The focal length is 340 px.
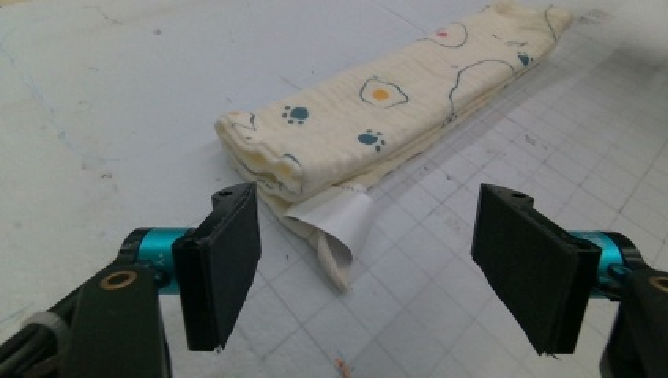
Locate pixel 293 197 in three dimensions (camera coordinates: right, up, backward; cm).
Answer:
(-1.8, -0.4, -15.6)

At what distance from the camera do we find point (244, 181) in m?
0.182

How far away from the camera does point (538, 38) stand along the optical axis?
265mm

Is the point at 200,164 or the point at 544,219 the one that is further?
the point at 200,164

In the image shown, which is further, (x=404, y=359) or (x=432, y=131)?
(x=432, y=131)

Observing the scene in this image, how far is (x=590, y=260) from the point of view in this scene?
0.068m

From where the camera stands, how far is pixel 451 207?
186mm

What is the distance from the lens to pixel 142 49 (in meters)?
0.246

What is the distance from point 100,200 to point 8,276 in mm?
45

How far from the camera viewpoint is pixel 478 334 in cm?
14.6

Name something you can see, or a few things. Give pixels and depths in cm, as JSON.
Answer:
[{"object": "white label", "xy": [334, 219], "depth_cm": 15.4}]

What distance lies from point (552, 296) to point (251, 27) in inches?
11.09

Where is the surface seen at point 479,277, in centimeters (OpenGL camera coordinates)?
(6.9, -4.2, -16.3)

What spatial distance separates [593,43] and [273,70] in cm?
30.5

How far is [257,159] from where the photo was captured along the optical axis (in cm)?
16.3

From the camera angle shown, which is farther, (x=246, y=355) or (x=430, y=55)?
(x=430, y=55)

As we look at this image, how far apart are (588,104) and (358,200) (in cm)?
21.9

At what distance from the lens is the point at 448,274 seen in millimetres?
162
